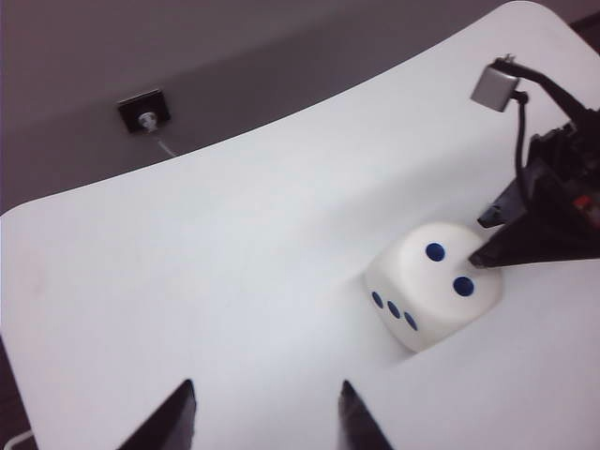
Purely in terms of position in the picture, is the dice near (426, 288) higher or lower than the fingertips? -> In the picture, the dice near (426, 288) appears higher than the fingertips.
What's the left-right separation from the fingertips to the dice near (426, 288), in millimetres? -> Probably 94 mm to the right.
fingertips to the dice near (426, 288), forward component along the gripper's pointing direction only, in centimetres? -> The dice near (426, 288): 18.6 cm.
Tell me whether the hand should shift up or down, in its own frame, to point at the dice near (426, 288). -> You'd move down.
